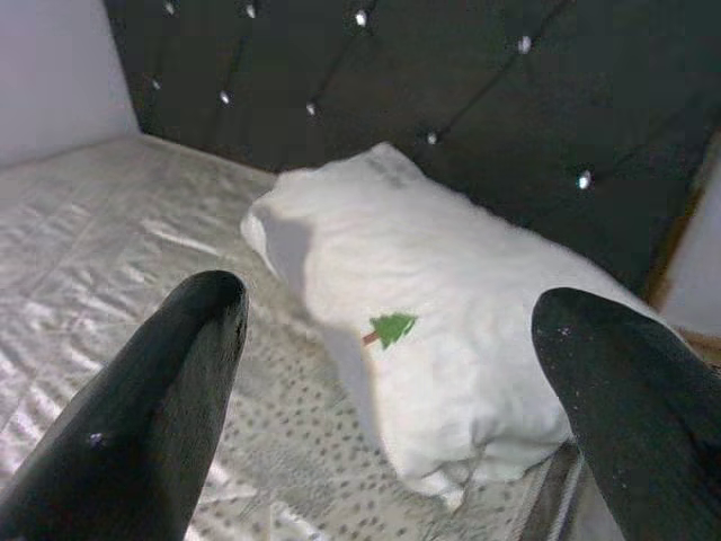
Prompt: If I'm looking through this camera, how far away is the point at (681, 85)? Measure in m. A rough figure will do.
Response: Its depth is about 0.59m.

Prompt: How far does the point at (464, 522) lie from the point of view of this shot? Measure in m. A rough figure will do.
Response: The camera is 0.42m from the point at (464, 522).

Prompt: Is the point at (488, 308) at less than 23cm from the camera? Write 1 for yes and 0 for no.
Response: 0

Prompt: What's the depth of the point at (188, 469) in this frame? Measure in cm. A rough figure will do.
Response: Roughly 7cm from the viewpoint.

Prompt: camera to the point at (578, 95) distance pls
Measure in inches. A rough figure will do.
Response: The camera is 26in from the point at (578, 95).

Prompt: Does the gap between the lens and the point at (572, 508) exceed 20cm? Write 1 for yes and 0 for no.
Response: 1

